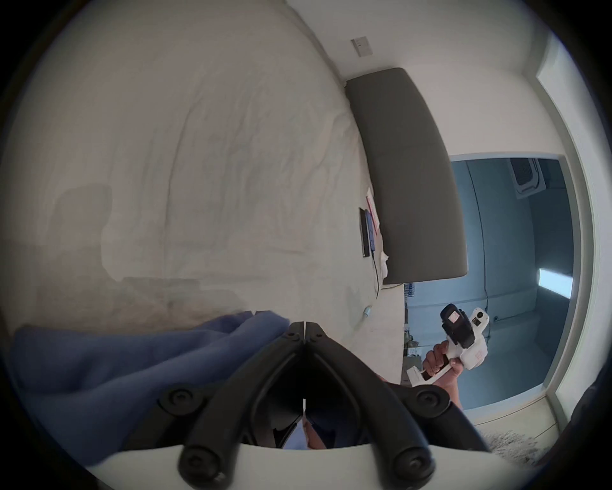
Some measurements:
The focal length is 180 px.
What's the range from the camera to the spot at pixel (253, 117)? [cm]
~15.9 cm
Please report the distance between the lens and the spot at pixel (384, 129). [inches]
~34.2 in
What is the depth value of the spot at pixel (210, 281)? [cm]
~11.3 cm
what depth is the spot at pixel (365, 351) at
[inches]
~40.8 in
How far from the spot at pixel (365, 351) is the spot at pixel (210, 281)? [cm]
~123.8 cm
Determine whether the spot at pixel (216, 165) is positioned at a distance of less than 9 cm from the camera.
No
